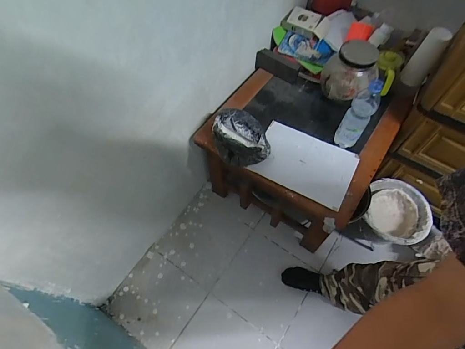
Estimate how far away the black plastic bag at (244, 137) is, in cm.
86.5
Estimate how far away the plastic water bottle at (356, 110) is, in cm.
82.9
